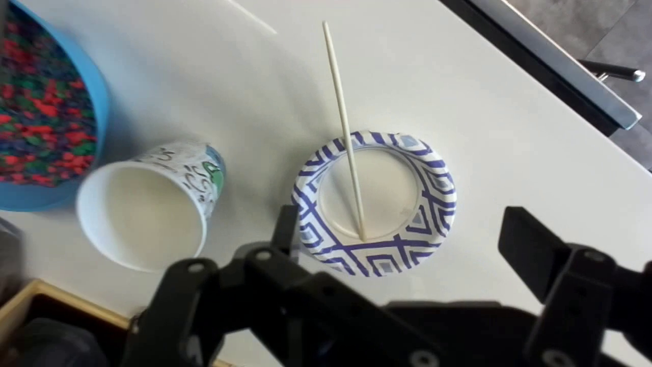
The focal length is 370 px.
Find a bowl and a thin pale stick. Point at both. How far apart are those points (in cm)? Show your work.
Bowl: at (23, 198), depth ≈ 32.8 cm
Thin pale stick: at (327, 32), depth ≈ 31.0 cm
Gap in the image plane ≈ 30.0 cm
Depth gap = 32.8 − 31.0 = 1.8 cm
Total distance = √(gap in the image plane² + depth gap²) = √(30.0² + 1.8²) = 30.1 cm
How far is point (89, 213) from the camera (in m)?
0.26
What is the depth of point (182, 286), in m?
0.10
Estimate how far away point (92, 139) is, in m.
0.31
